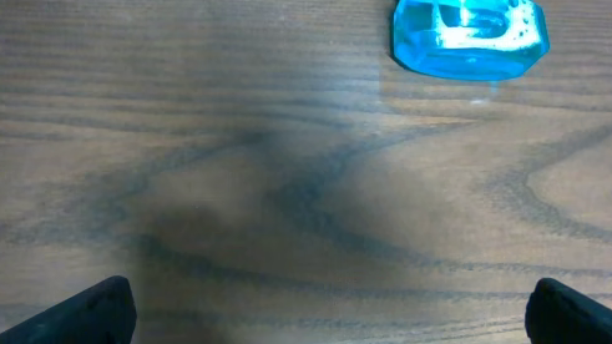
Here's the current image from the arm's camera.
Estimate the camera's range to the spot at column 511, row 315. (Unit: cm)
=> 18.0 centimeters from the camera.
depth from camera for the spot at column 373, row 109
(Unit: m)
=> Around 0.202 meters.
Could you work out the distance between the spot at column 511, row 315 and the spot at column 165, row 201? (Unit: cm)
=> It's about 16.3 centimeters.
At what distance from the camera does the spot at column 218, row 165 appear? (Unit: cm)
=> Maybe 18.6 centimeters.
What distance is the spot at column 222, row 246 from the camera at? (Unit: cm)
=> About 17.6 centimeters.
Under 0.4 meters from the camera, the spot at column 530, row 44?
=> Yes.
